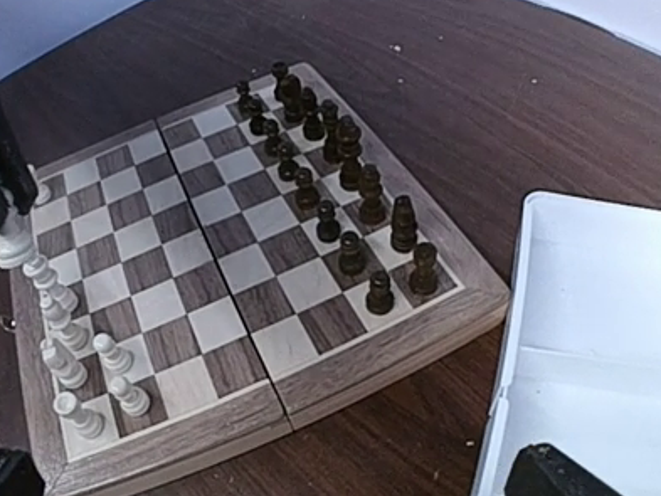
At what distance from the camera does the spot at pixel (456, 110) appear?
~462 millimeters.
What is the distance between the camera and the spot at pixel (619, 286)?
~334 millimeters.
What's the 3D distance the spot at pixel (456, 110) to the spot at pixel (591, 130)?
~116 millimeters.
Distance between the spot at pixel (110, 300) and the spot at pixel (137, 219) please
~68 millimeters.
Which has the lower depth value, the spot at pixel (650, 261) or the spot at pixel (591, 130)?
The spot at pixel (650, 261).
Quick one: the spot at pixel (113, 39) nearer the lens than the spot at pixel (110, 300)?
No.
